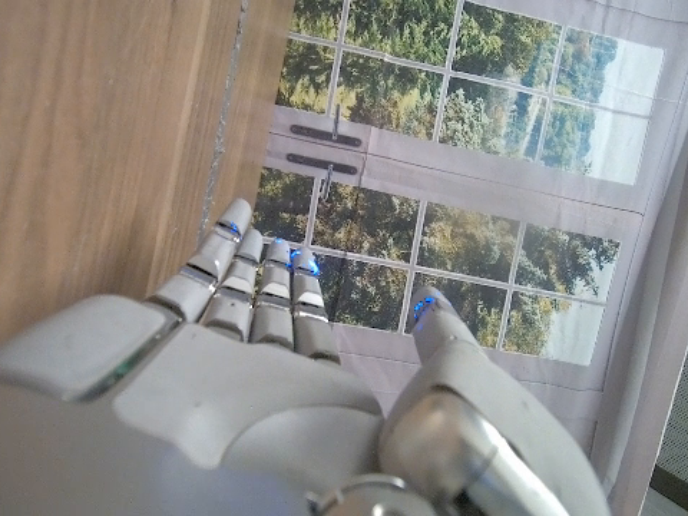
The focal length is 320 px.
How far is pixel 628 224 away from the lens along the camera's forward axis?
643 millimetres

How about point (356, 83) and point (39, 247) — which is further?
point (356, 83)

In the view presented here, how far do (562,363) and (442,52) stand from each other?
0.59 metres

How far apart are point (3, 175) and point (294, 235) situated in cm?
46.7

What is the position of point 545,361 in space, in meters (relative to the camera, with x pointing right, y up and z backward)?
(0.390, -0.188, -0.640)

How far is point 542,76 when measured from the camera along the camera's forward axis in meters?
0.61

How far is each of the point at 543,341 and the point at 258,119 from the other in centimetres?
63.1

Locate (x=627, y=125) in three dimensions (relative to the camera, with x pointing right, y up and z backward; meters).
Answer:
(0.523, 0.226, -0.632)

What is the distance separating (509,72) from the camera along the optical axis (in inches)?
23.76

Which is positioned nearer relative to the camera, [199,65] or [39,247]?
[39,247]

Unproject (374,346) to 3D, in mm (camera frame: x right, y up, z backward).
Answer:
(55, -150, -587)

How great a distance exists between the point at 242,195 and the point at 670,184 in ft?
2.58

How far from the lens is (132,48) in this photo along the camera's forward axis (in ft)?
0.48

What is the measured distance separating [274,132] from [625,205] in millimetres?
667

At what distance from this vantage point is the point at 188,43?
7.88 inches

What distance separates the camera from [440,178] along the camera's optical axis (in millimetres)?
596

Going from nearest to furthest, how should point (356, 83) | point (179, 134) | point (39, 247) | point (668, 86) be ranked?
point (39, 247)
point (179, 134)
point (356, 83)
point (668, 86)

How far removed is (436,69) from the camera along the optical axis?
1.932ft

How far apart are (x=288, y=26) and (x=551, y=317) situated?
0.68 m

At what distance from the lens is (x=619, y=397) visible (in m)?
0.65

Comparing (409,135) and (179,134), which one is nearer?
(179,134)

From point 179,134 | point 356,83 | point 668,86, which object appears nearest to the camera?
point 179,134

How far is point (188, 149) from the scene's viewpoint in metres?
0.23
